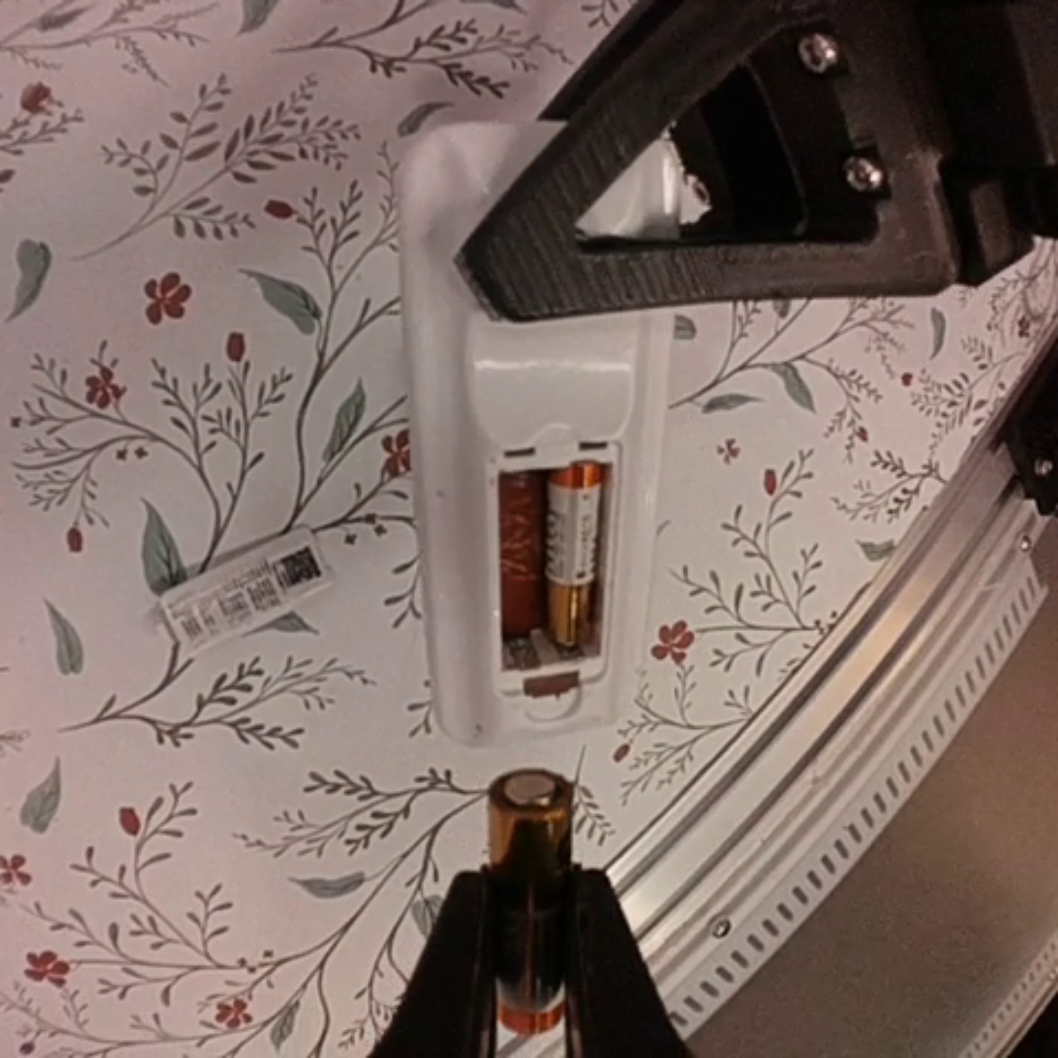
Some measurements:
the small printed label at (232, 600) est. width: 2.2 cm.
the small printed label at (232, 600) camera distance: 23.0 cm.
